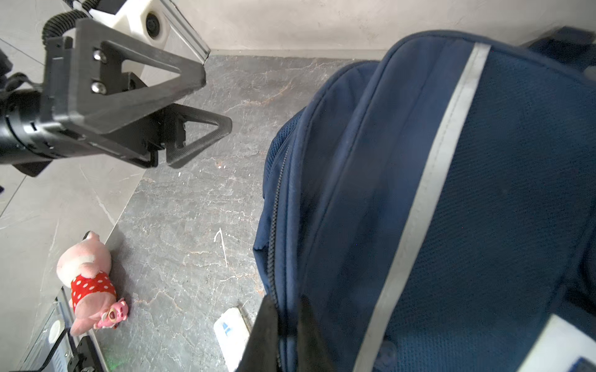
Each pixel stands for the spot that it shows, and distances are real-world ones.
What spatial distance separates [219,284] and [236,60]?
504mm

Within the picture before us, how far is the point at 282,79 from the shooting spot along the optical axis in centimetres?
44.4

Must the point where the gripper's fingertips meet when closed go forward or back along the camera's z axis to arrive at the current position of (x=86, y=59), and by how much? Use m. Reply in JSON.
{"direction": "forward", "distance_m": 0.029}

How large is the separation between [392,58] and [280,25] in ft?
1.297

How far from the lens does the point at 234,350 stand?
0.984 feet

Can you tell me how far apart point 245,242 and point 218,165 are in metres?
0.177

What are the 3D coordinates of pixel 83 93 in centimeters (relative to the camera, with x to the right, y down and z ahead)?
(-11.6, -4.9, 11.8)

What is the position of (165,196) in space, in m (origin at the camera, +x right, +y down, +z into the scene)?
(-0.291, 0.024, 0.500)

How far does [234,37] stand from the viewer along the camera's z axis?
0.544 m

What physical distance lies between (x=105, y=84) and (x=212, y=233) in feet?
1.006

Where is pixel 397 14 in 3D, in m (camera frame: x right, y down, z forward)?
(0.164, -0.238, 0.308)

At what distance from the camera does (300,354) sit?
0.062 meters

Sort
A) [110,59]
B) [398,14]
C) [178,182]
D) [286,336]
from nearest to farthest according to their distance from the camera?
[286,336]
[110,59]
[398,14]
[178,182]

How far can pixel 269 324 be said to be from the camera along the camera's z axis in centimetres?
7.3

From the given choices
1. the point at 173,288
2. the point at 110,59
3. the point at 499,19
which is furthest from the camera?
the point at 173,288

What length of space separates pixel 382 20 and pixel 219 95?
0.380 m

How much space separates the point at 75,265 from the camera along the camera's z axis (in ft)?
1.459

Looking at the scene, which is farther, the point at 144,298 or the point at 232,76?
the point at 232,76

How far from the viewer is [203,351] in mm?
331

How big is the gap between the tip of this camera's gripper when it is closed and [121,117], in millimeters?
139

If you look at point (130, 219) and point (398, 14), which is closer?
point (398, 14)

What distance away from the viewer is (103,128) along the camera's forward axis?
0.414 feet

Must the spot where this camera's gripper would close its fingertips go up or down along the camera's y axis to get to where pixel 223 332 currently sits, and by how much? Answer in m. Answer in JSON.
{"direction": "down", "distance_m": 0.160}

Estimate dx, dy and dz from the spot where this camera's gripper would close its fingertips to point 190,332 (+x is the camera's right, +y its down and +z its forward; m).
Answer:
(-0.163, 0.183, 0.259)

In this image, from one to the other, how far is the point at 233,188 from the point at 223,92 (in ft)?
0.849

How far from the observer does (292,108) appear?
40.6cm

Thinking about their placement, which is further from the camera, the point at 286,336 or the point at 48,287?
the point at 48,287
